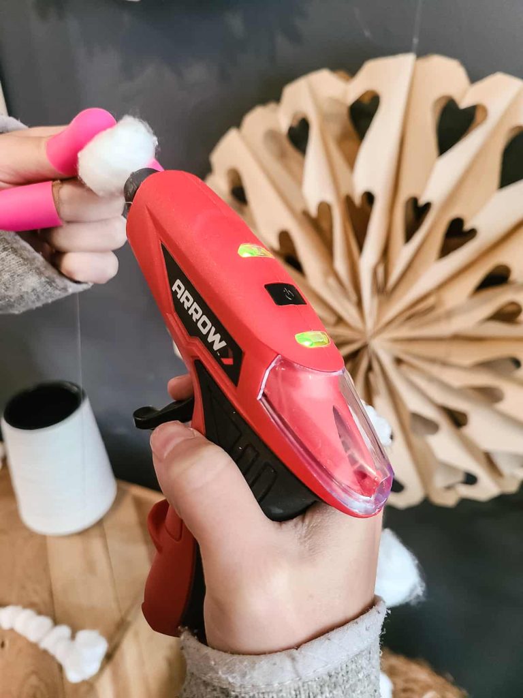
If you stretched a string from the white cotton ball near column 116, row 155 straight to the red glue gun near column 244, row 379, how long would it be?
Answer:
Around 10.6cm.
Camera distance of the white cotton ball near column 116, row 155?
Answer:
Around 24.6cm.
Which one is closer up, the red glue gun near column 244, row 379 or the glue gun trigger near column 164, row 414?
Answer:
The red glue gun.
